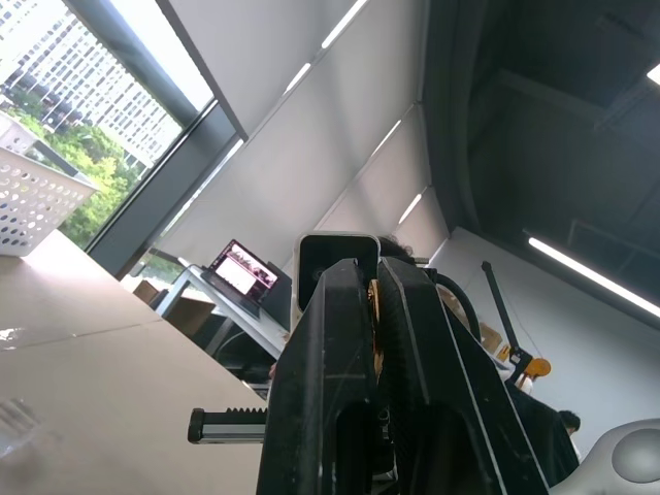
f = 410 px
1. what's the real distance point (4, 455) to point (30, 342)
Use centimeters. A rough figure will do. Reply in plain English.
Somewhere around 14 cm.
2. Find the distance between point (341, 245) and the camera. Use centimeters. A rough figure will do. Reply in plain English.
Depth: 19 cm.
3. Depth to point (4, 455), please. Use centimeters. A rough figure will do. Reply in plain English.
About 23 cm from the camera.
